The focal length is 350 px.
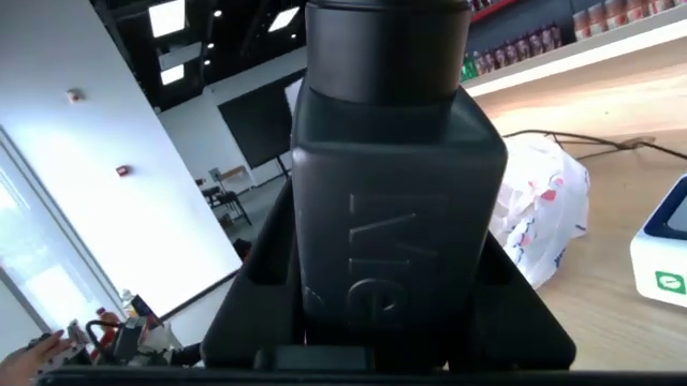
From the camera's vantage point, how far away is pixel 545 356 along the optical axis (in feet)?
0.217

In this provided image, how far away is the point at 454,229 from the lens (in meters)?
0.064

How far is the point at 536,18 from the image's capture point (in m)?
1.987

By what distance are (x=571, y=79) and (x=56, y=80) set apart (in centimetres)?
394.2

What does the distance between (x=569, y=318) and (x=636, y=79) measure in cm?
45.9

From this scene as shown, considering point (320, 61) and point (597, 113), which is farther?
point (597, 113)

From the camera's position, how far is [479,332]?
71mm

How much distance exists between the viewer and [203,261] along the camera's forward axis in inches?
142.11

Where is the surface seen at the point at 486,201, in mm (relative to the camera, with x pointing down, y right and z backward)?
(1, 25, -61)

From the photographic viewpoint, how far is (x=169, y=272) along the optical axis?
11.416 feet

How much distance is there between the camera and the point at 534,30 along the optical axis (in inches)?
79.92

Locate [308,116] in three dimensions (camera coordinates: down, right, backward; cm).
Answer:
(-1.4, -0.6, -6.3)

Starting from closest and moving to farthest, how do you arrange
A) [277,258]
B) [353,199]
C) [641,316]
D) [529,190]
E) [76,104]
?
[353,199], [277,258], [641,316], [529,190], [76,104]

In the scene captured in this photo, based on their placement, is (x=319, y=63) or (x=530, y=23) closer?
(x=319, y=63)

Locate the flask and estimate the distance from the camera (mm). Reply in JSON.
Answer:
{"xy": [397, 183], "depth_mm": 59}

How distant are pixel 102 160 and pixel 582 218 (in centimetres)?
381.7

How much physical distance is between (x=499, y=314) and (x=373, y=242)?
3.3cm

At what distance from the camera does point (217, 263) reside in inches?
144.21
